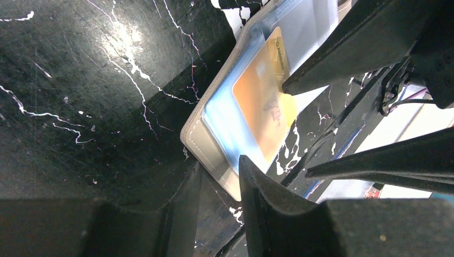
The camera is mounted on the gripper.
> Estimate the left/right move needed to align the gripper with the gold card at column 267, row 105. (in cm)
Right: 3.3 cm.
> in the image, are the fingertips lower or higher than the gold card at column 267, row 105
Lower.
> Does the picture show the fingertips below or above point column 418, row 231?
Above.
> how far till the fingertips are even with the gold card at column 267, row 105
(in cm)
~3.1 cm.
